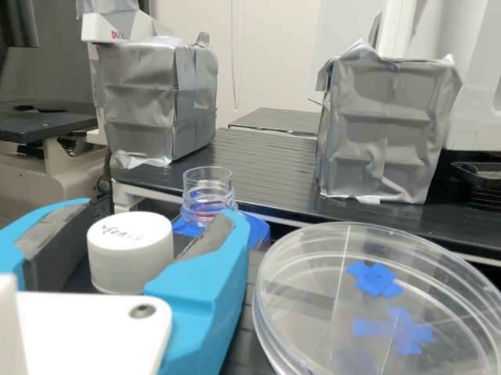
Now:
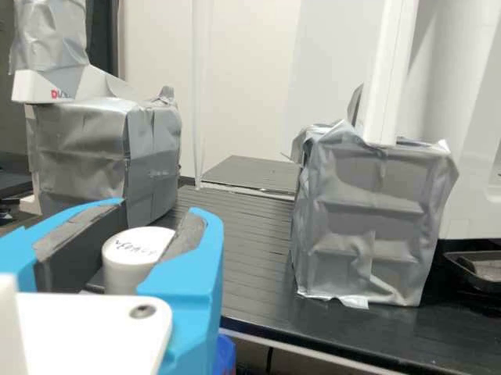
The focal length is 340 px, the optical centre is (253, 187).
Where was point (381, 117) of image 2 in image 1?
[394, 34]
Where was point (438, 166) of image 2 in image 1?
[444, 77]
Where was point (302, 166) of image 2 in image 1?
[326, 90]
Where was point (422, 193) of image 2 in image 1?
[429, 102]
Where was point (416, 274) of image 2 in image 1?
[422, 175]
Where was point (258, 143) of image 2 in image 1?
[286, 99]
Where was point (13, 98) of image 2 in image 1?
[83, 38]
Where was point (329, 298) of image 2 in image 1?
[346, 196]
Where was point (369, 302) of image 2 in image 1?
[381, 200]
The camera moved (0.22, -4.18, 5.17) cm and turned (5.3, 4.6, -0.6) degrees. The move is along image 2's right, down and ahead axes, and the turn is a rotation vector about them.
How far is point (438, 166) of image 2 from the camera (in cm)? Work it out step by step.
Same point in image 1: (444, 77)
Lens distortion: small
With the camera's turn undone = (444, 77) rotated by (-5.3, -4.6, 0.6) degrees = (406, 116)
Disparity in y = 116 - 166 = -50 px
Pixels from centre = 116 - 187 = -71 px
Depth = (focal length * move down - pixels from centre * move ahead) / disparity = (340 * (-4.18) - (-71) * 5.17) / (-50) = (-1421.2 - (-367.07)) / (-50) = -1054.13 / (-50) = 21.1 cm
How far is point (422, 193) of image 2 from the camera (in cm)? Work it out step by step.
Same point in image 1: (429, 102)
Lens distortion: small
With the camera's turn undone = (429, 102) rotated by (-5.3, -4.6, 0.6) degrees = (394, 139)
Disparity in y = 139 - 193 = -54 px
Pixels from centre = 139 - 187 = -48 px
Depth = (focal length * move down - pixels from centre * move ahead) / disparity = (340 * (-4.18) - (-48) * 5.17) / (-54) = (-1421.2 - (-248.16)) / (-54) = -1173.04 / (-54) = 21.7 cm
